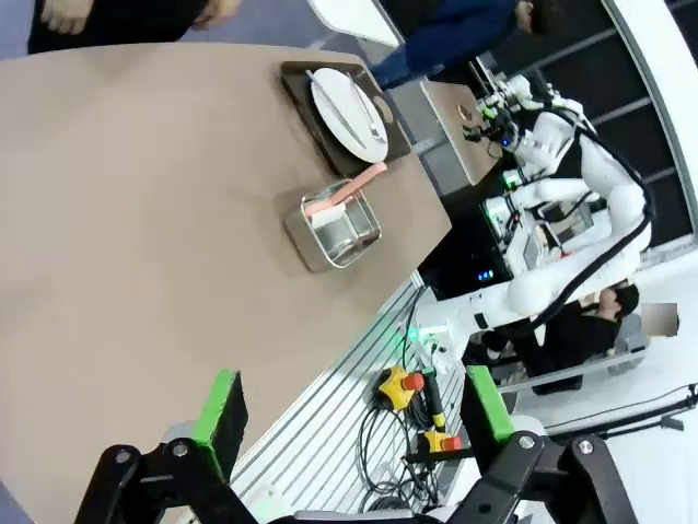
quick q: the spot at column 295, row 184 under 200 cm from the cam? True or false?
True
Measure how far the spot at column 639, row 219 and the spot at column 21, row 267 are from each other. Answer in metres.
1.116 m
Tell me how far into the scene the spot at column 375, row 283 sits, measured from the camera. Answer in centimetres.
77.0 cm
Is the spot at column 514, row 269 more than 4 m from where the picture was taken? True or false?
False
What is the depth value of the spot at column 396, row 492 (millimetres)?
831 mm
